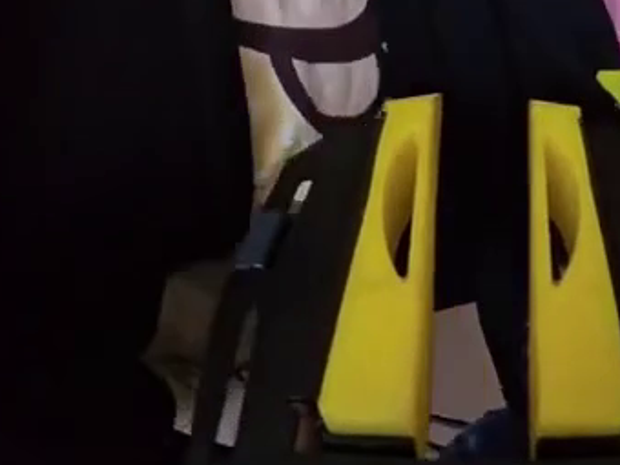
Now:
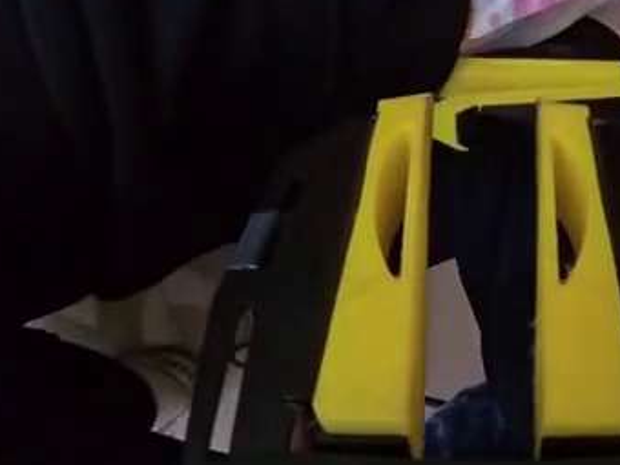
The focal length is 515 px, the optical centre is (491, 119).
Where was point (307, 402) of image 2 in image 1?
on the gripper
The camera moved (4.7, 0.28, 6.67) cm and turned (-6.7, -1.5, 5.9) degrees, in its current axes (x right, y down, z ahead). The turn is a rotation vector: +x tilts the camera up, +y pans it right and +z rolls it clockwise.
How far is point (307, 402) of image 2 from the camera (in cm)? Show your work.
In image 1: it moves with the camera, so can't triangulate
Estimated depth ≈ 6.3 cm
